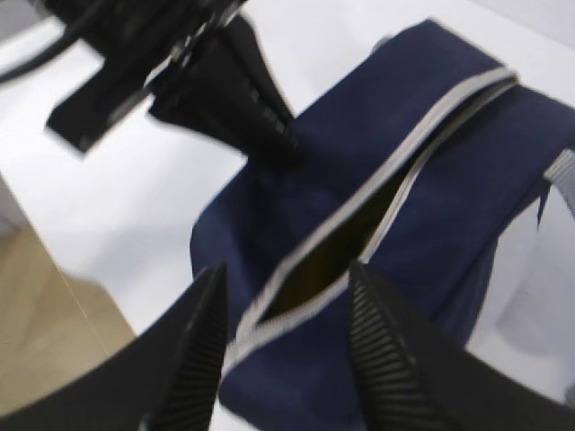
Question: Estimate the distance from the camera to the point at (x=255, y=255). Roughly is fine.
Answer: It's roughly 21 cm from the lens.

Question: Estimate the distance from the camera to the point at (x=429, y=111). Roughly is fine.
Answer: It's roughly 21 cm from the lens.

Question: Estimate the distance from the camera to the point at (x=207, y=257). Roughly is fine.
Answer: It's roughly 23 cm from the lens.

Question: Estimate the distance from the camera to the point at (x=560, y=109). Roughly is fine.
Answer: It's roughly 21 cm from the lens.

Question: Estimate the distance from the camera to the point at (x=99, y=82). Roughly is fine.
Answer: It's roughly 20 cm from the lens.

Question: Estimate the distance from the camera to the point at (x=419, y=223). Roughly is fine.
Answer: It's roughly 19 cm from the lens.

